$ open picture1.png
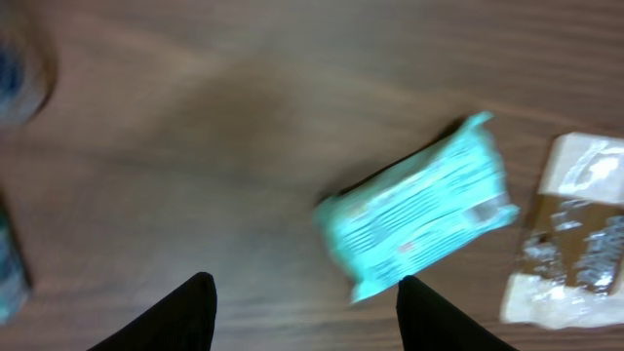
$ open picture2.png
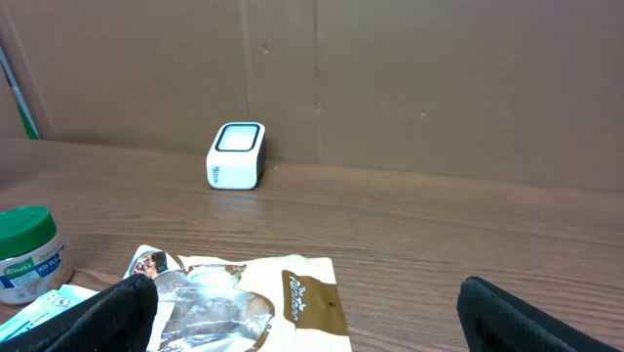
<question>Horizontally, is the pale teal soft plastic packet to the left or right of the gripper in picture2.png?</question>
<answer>left</answer>
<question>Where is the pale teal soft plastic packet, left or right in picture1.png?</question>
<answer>right</answer>
